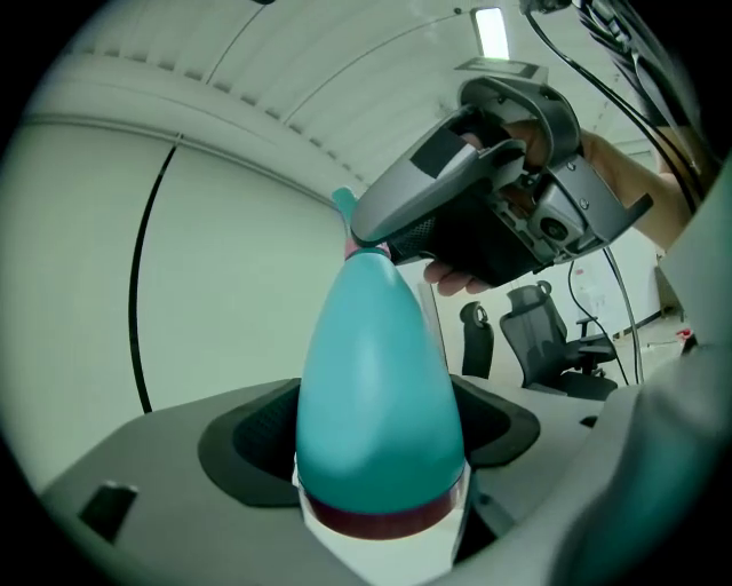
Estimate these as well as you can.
I need to know which is nearer the camera, the spot at (228, 302) or the spot at (451, 156).
Answer:
That would be the spot at (451, 156).
Note to self: check how much farther the spot at (301, 147) is from the camera than the spot at (265, 156).
Answer:
About 0.184 meters further away.
What's the depth of the spot at (269, 189) in this frame?
Answer:
I'd say 1.207 meters.
Using depth, how far is the spot at (275, 182) from the spot at (301, 147)?
Answer:
They're about 0.430 meters apart.
